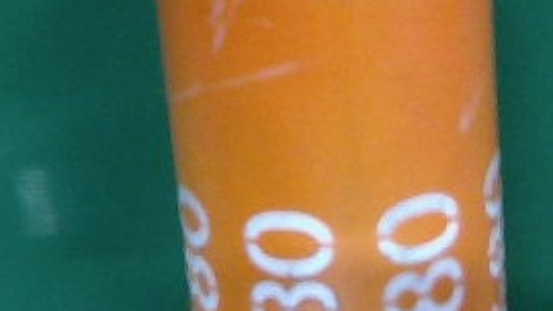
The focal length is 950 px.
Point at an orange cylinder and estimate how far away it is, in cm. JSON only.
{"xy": [328, 62], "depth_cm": 11.8}
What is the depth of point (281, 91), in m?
0.120
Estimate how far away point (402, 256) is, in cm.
12.3
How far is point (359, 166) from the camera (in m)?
0.121
